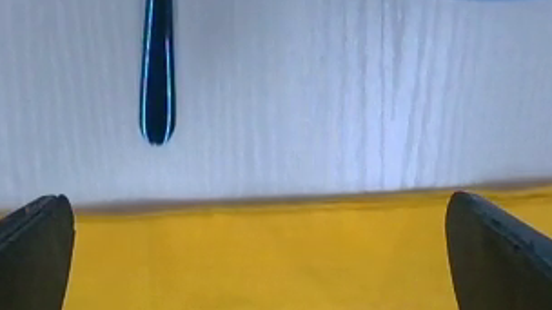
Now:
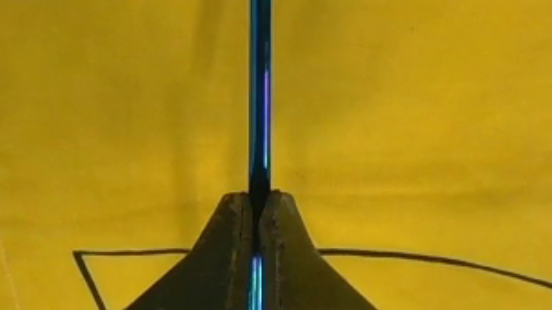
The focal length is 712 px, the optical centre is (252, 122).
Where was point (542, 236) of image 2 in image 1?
out of view
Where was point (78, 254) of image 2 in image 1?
out of view
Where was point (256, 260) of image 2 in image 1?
on the gripper
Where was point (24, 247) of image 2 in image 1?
out of view
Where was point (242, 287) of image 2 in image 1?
on the gripper
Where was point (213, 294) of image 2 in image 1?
on the gripper
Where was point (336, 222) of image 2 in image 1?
out of view
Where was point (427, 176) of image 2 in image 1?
out of view
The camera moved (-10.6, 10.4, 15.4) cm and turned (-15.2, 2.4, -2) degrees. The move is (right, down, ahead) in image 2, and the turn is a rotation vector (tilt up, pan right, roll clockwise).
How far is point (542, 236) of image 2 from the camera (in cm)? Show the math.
Same point in image 1: out of view, so can't triangulate
Estimated depth ≈ 20.4 cm
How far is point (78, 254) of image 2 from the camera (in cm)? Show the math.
Same point in image 1: out of view, so can't triangulate
Estimated depth ≈ 17.8 cm
